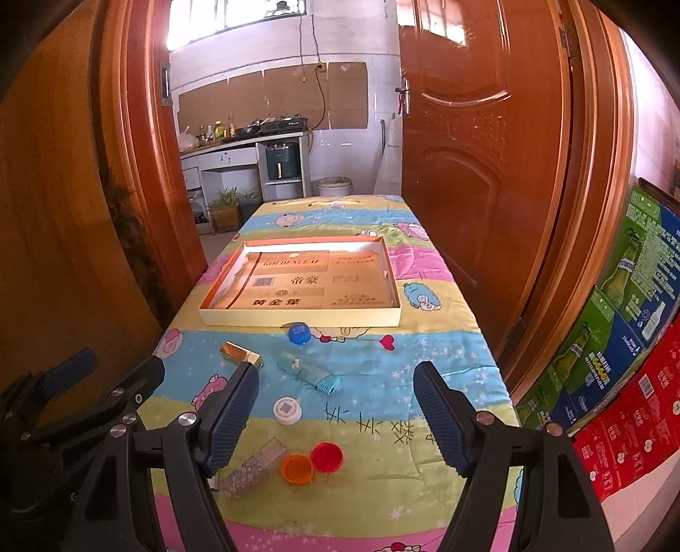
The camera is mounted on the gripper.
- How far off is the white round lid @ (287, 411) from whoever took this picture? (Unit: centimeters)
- 25.6 cm
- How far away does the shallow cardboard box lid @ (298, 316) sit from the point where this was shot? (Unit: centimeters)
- 35.9 cm
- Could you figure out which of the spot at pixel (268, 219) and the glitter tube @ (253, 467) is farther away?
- the spot at pixel (268, 219)
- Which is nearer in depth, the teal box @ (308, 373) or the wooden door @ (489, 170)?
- the teal box
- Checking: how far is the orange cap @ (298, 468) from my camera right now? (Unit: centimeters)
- 20.8 cm
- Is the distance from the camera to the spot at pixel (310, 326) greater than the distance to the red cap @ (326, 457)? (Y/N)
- Y
